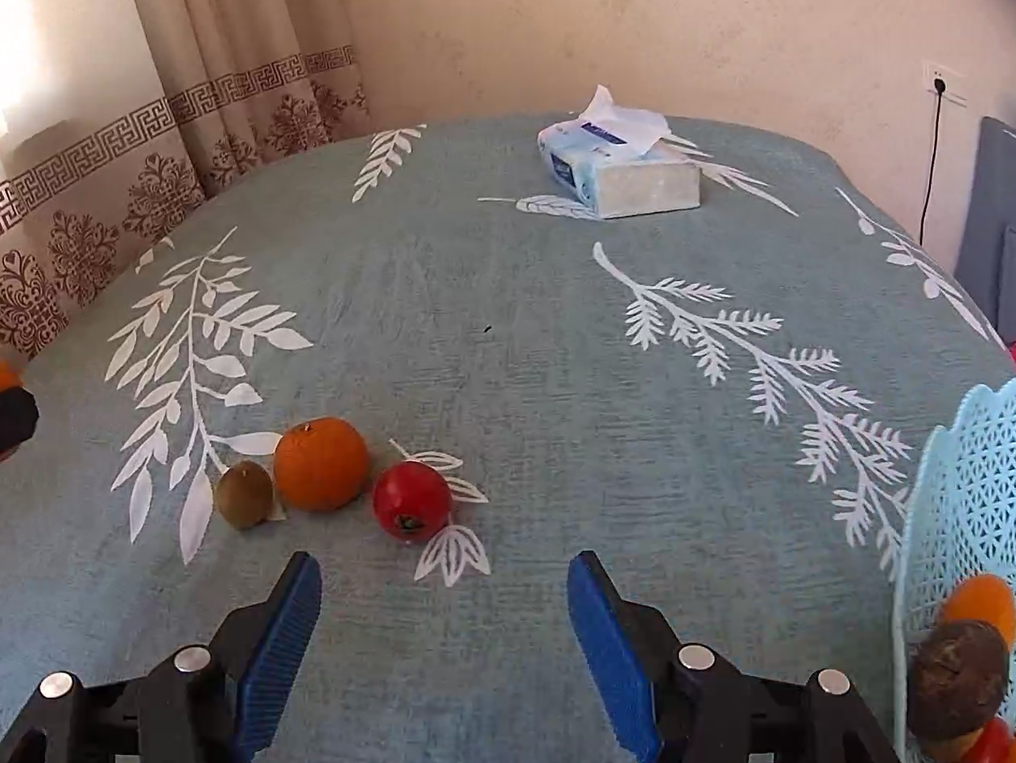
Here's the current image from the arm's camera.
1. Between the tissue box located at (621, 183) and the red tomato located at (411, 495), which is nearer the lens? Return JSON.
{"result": "red tomato"}
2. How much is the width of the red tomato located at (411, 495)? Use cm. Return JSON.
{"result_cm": 2.9}
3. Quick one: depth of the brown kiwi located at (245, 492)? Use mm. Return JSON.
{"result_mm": 195}
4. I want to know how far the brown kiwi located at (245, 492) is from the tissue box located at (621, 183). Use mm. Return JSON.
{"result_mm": 314}
